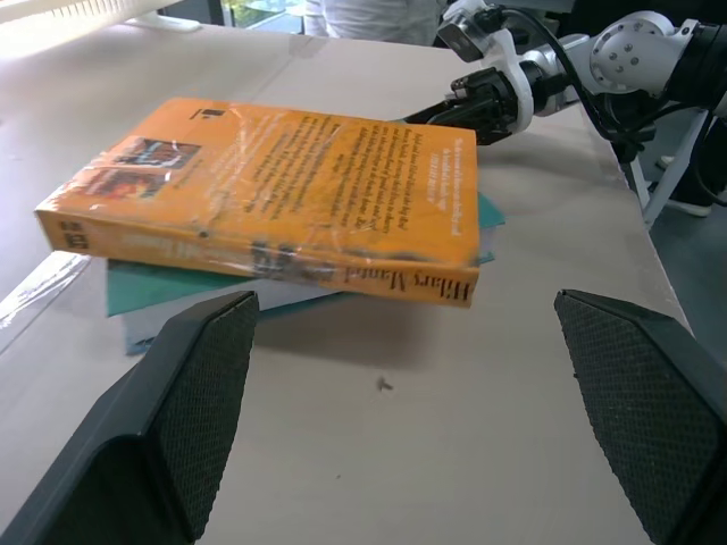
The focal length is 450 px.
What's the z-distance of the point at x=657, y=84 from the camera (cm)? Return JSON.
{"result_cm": 35.3}
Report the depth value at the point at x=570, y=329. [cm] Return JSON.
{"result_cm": 9.8}
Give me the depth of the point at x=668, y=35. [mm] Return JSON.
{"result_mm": 341}
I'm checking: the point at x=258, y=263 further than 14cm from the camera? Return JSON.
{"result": true}
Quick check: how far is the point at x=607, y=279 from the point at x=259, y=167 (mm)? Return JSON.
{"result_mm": 240}
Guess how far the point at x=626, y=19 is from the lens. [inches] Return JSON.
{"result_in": 13.8}
